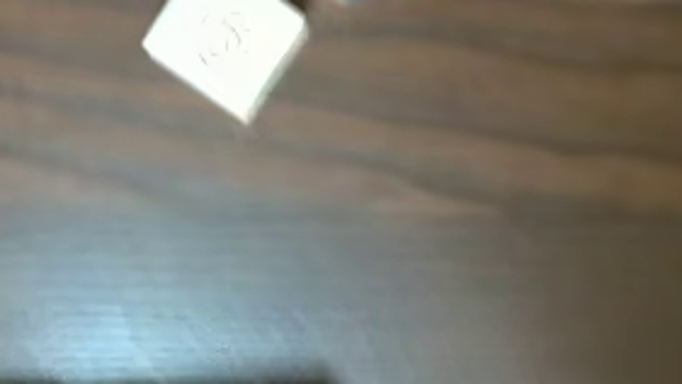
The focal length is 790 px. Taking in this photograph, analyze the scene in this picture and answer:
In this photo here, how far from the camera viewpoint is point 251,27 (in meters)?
0.202

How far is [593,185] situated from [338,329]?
93 mm

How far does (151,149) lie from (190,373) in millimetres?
72

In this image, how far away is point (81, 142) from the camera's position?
9.25 inches

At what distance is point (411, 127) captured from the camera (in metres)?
0.241

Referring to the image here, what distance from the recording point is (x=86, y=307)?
24.5 centimetres

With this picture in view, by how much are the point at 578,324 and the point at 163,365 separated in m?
0.137

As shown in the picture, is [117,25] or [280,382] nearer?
[117,25]

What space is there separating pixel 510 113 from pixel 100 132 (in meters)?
0.122

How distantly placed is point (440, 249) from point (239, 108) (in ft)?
0.269

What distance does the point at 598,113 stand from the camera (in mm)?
244

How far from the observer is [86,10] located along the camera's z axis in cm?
22.8

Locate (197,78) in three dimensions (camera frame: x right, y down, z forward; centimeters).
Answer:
(-3.6, -2.8, 20.3)

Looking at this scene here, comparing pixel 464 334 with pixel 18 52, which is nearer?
pixel 18 52

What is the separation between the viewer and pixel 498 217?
248 millimetres

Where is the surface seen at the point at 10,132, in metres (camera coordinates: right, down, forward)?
(-0.094, -0.017, 0.233)

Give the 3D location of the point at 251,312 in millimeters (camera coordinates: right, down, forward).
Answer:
(-28, 38, 249)

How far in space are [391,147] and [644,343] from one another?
0.365 feet

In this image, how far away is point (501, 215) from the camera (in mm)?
248

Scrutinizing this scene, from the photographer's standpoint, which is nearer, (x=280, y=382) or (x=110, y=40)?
(x=110, y=40)

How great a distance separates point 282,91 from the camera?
0.774ft
